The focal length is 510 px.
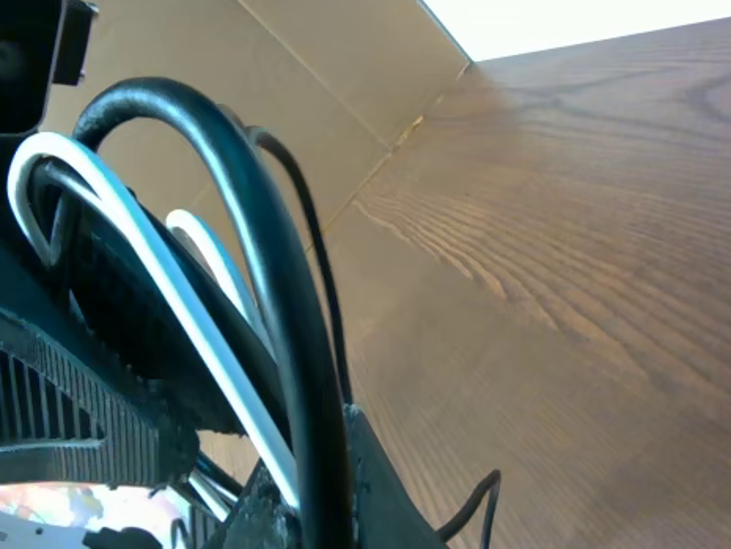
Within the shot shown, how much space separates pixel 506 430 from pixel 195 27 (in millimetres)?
751

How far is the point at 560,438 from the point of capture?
0.370 meters

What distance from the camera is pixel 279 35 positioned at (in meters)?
0.836

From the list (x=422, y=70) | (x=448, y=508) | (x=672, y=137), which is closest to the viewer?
(x=448, y=508)

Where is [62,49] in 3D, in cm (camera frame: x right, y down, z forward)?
(-7.9, -5.9, 12.5)

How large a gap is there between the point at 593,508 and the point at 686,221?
0.746 feet

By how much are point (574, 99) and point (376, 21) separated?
1.343 feet

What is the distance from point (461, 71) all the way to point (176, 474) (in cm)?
97.8

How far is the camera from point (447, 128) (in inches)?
33.48

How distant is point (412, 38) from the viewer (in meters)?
0.908

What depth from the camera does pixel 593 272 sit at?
1.451 feet

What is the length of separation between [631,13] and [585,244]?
324 mm

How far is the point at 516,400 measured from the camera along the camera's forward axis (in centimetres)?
41.7

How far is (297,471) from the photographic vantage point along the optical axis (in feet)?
0.205

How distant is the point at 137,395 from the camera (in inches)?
3.63

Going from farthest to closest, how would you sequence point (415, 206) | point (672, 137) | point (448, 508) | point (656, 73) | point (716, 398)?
point (415, 206) → point (656, 73) → point (672, 137) → point (448, 508) → point (716, 398)

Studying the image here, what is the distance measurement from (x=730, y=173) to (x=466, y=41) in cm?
61.3

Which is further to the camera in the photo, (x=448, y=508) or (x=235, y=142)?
(x=448, y=508)

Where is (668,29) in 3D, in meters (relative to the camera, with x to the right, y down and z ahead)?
(0.326, -0.265, 0.580)

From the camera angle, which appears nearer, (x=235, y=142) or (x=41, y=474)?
(x=235, y=142)

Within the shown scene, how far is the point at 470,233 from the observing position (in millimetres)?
609

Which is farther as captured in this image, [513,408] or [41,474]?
[513,408]

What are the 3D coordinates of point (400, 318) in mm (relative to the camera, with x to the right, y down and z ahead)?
(39, 51, 605)
